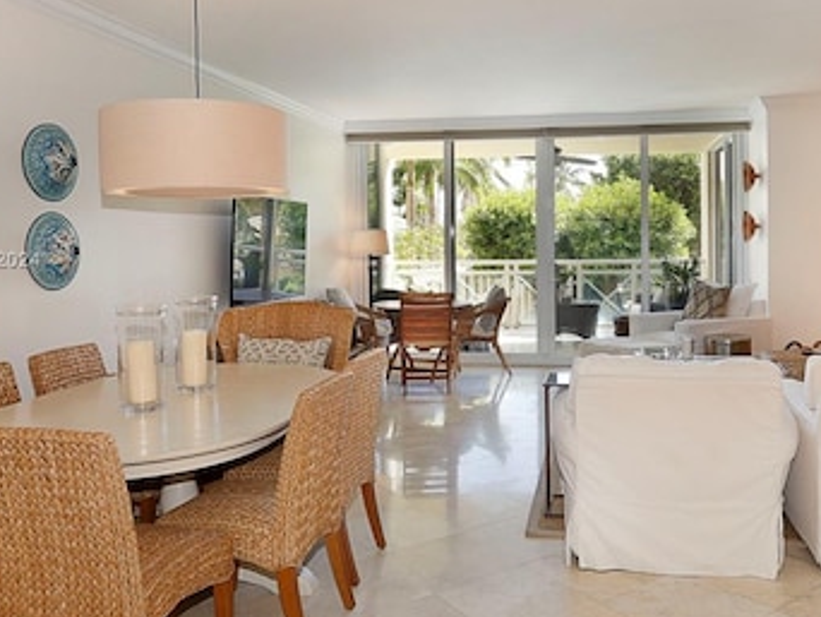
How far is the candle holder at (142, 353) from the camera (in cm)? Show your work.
Edge pixels: (140, 306), (140, 412)
Physical size: about 36.2 cm
Size in pixels = 412 - 306 = 106 px
Focal length: about 760 px
Depth = focal length * physical size / size in pixels = 760 * 36.2 / 106 = 259.5 cm
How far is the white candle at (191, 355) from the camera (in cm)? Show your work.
Edge pixels: (193, 329), (193, 389)
Physical size: about 23.3 cm
Size in pixels = 389 - 329 = 60 px
Depth = focal length * physical size / size in pixels = 760 * 23.3 / 60 = 295.1 cm
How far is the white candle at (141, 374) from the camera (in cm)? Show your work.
Edge pixels: (139, 339), (142, 409)
Physical size: about 24.0 cm
Size in pixels = sqrt((142 - 139)^2 + (409 - 339)^2) = 70 px
Depth = focal length * physical size / size in pixels = 760 * 24.0 / 70 = 260.6 cm
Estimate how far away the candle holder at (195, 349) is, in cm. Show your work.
Edge pixels: (195, 297), (195, 391)
Physical size: about 36.5 cm
Size in pixels = 391 - 297 = 94 px
Depth = focal length * physical size / size in pixels = 760 * 36.5 / 94 = 295.1 cm
